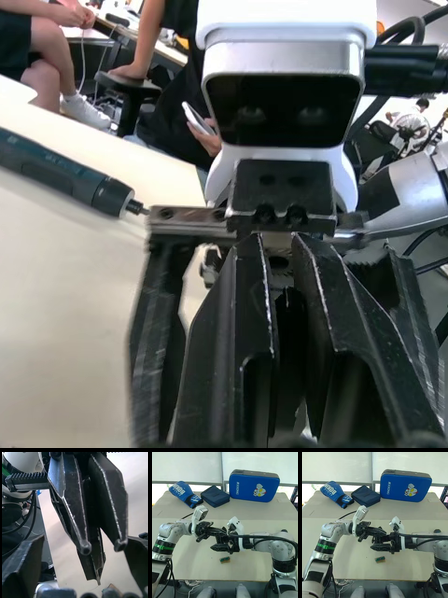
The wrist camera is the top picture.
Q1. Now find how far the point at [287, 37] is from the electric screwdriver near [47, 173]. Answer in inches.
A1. ~14.9 inches

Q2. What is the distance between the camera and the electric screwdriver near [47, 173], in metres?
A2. ~0.405 metres

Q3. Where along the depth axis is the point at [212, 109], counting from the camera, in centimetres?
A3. ~10.4 centimetres

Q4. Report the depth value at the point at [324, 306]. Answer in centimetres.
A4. ~6.3 centimetres

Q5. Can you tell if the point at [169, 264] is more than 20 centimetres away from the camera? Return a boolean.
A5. False

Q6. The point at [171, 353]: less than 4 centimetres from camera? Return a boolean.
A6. False

